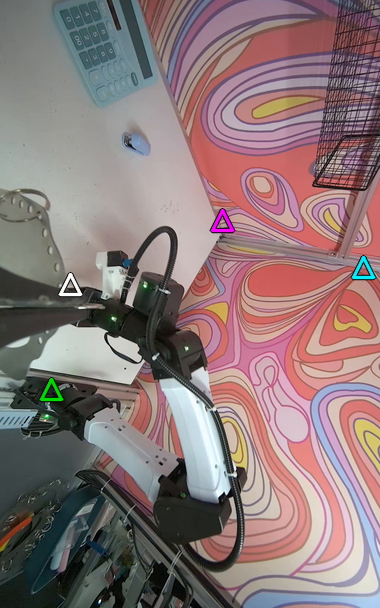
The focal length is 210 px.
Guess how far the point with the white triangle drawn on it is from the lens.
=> 19.0 inches
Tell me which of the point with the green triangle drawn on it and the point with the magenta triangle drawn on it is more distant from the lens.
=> the point with the magenta triangle drawn on it
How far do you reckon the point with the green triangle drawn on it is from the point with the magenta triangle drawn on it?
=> 32.0 inches
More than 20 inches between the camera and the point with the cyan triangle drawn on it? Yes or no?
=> yes
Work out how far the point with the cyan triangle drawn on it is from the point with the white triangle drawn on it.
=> 33.9 inches
